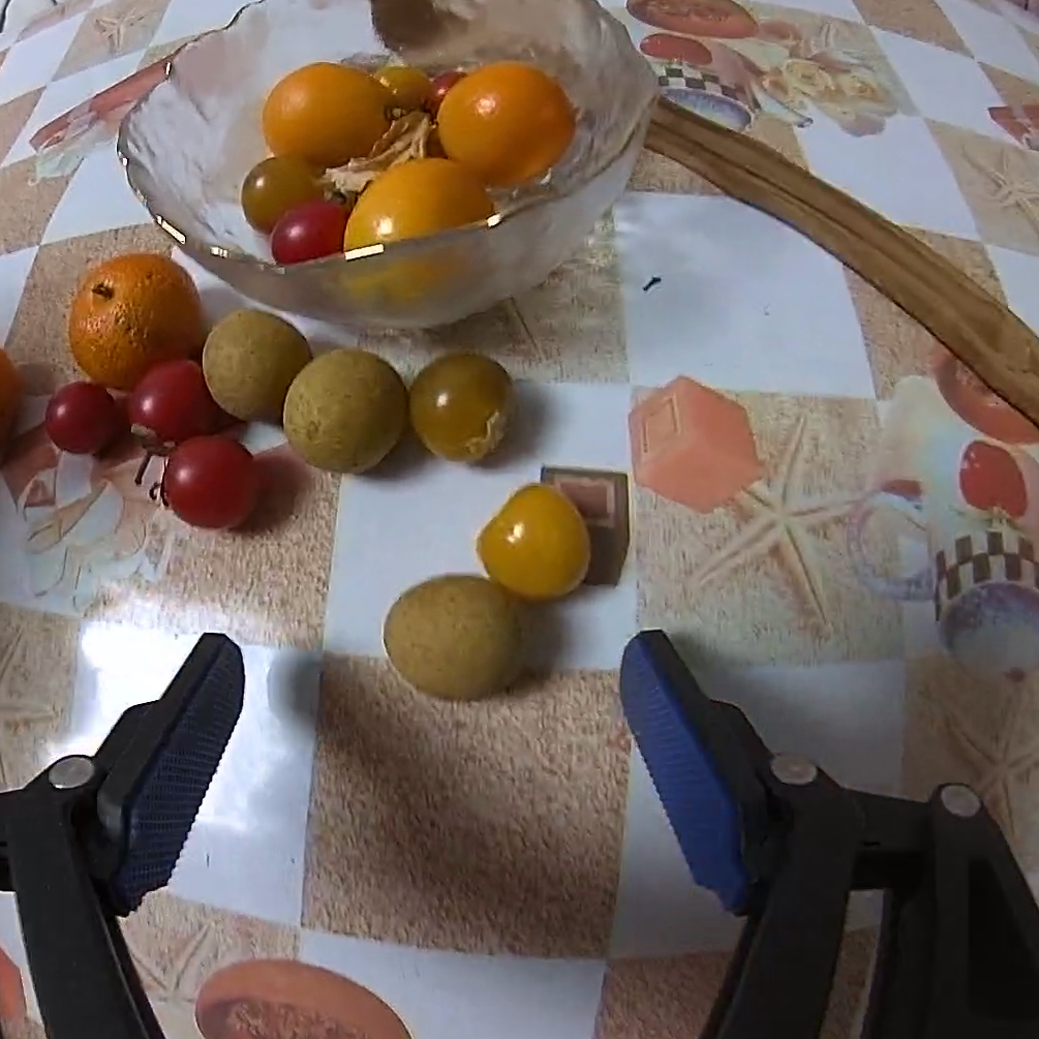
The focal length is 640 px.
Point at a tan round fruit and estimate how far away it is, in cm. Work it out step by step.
Pixel: (252, 354)
Opposite edges: (227, 411), (275, 315)
Apparent size = √((275 - 227)² + (411 - 315)²) = 107 px
True size ≈ 2.4 cm
Distance = focal length × true size / apparent size = 640 × 2.4 / 107 = 14.4 cm
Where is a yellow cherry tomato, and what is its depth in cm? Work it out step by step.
Pixel: (535, 546)
Opposite edges: (498, 511), (581, 582)
Apparent size = √((581 - 498)² + (582 - 511)²) = 109 px
True size ≈ 2.1 cm
Distance = focal length × true size / apparent size = 640 × 2.1 / 109 = 12.3 cm
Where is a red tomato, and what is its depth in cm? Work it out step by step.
Pixel: (213, 480)
Opposite edges: (211, 436), (211, 528)
Apparent size = 528 - 436 = 92 px
True size ≈ 2.0 cm
Distance = focal length × true size / apparent size = 640 × 2.0 / 92 = 13.9 cm
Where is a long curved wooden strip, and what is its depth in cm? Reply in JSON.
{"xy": [924, 284], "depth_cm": 12.9}
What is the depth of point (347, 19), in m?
0.162
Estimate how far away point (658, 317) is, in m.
0.146
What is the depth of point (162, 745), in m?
0.080
